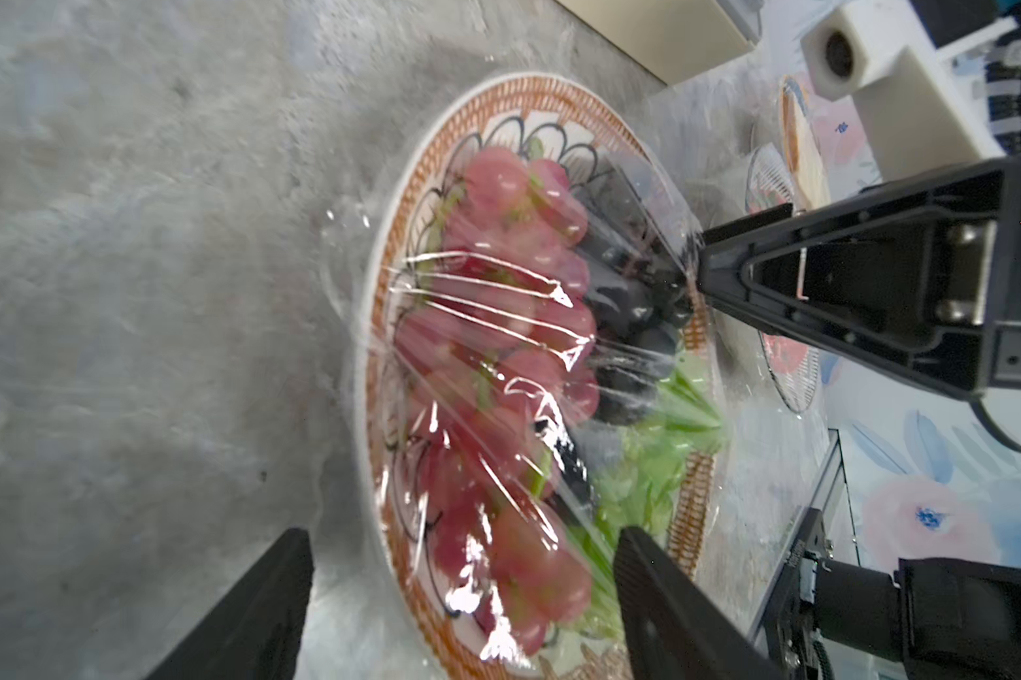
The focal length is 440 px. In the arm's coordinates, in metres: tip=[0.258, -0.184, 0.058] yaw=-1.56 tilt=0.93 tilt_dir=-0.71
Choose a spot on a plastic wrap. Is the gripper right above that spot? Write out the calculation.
Plastic wrap: at (500, 315)
Going straight down, the gripper lands at: (363, 500)
Gap right in the image ≈ 0.013 m
Gap up in the image ≈ 0.048 m
Image right, in the arm's axes = (cos(yaw), sin(yaw)) = (cos(-1.56), sin(-1.56)) = (0.011, -1.000)
Image up, in the arm's axes = (-sin(yaw), cos(yaw)) = (1.000, 0.011)
Move = gap right · image right + gap up · image up = 0.013 · (0.011, -1.000) + 0.048 · (1.000, 0.011) = (0.048, -0.012) m
Target = tip + move = (0.258, -0.184) + (0.048, -0.012) = (0.306, -0.196) m
Length of the move = √(0.048² + (-0.012)²) = 0.049 m
Lined up (within 0.02 m)? 0.049 ≥ 0.02, so no
